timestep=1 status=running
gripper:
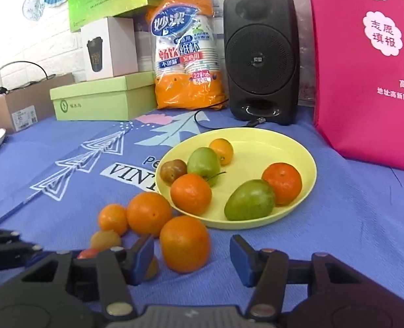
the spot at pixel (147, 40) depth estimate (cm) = 55.6
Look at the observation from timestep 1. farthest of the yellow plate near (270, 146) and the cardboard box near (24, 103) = cardboard box
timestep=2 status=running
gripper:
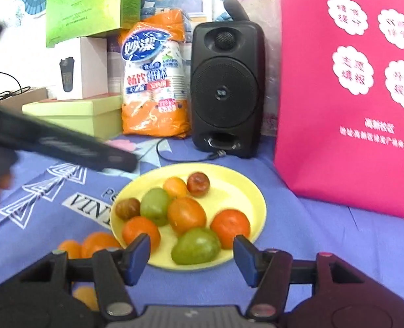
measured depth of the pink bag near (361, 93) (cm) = 27.8
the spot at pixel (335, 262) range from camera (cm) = 7.9
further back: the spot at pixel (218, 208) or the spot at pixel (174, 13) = spot at pixel (174, 13)
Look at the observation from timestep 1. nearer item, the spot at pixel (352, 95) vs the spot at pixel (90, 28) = spot at pixel (352, 95)
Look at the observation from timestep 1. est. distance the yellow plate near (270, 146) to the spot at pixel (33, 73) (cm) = 96.6
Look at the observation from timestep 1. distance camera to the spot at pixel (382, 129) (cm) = 25.8
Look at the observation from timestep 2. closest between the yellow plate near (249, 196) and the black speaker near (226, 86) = yellow plate
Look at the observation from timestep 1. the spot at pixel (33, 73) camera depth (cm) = 77.7
